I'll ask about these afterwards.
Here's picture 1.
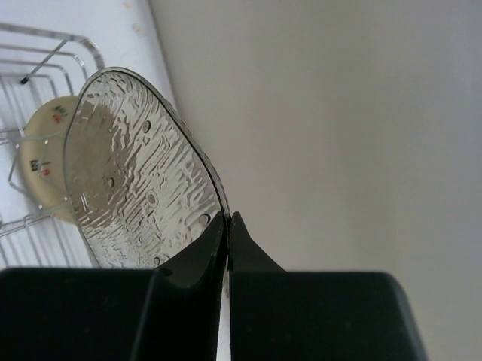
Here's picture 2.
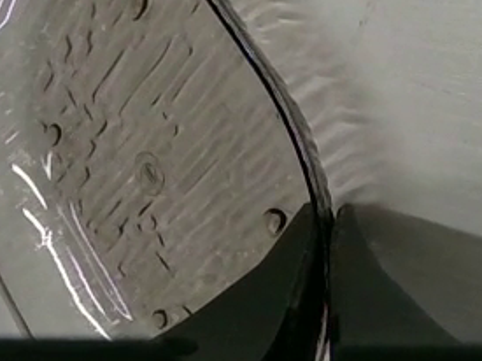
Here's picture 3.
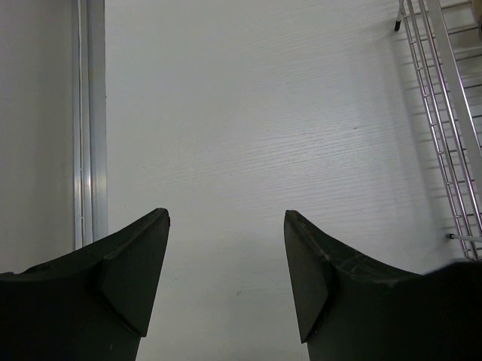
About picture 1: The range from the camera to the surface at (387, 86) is 17.8 in.
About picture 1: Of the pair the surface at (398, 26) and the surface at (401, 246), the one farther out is the surface at (401, 246).
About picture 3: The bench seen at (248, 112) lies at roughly 13.8 in from the camera.
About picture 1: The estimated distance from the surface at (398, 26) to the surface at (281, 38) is 7.1 in.
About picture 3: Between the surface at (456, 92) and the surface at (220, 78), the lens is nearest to the surface at (456, 92).
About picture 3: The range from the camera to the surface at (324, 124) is 13.0 in.
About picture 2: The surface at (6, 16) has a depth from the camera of 8.6 in.
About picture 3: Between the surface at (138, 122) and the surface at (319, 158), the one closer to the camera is the surface at (319, 158).
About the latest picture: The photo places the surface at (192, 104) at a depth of 14.5 in.
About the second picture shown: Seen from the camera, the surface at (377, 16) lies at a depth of 5.1 in.
